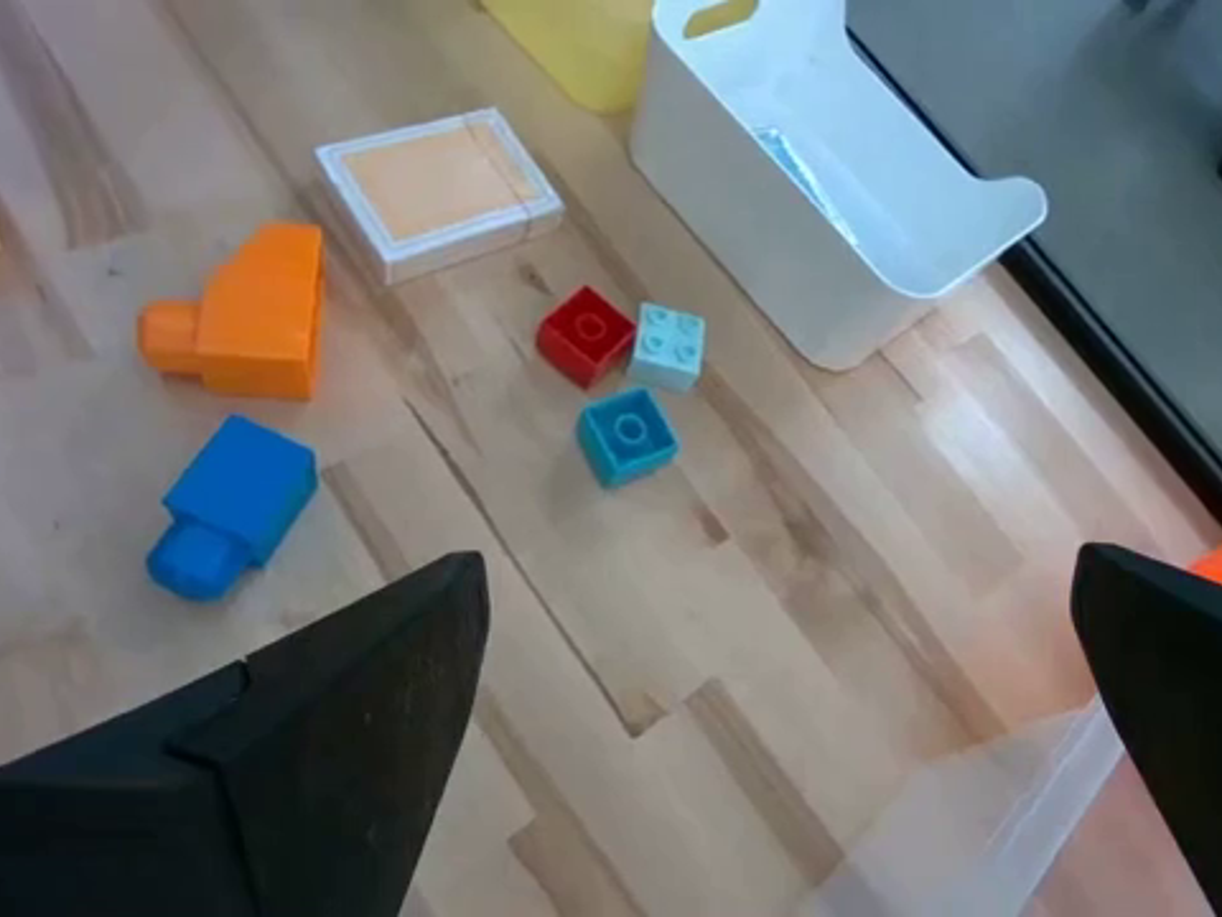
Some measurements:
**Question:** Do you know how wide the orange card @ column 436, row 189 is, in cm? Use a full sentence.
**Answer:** The width across the orange card @ column 436, row 189 works out to 9.4 cm.

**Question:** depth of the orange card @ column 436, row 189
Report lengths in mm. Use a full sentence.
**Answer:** The range from the camera to the orange card @ column 436, row 189 is 374 mm.

